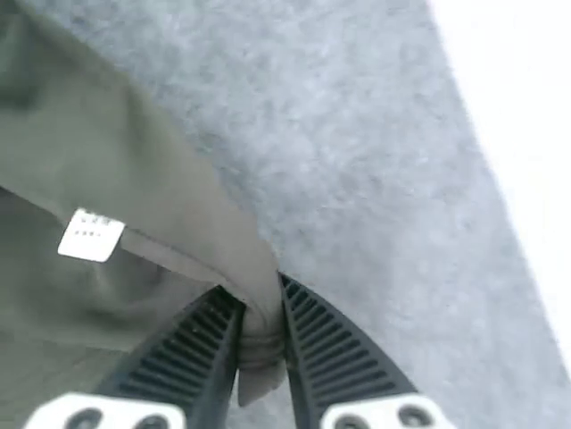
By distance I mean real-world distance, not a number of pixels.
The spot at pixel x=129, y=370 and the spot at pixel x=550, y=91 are 28.9 centimetres apart.
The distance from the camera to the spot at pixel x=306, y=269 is 24.8 centimetres.
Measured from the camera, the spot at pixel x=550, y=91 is 26.0 centimetres away.
